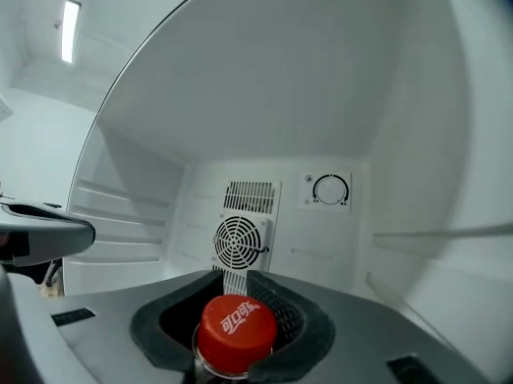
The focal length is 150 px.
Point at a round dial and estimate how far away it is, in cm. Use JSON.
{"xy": [330, 190], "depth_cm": 16.6}
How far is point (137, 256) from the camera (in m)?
0.249
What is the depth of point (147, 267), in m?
0.268
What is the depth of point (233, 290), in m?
0.208
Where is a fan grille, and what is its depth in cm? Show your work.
Position in the image: (237, 239)
Edges: (237, 216), (237, 269)
Size in the image = 269 - 216 = 53 px
Physical size ≈ 8.1 cm
Depth = focal length · physical size / size in the image = 150 · 8.1 / 53 = 22.9 cm
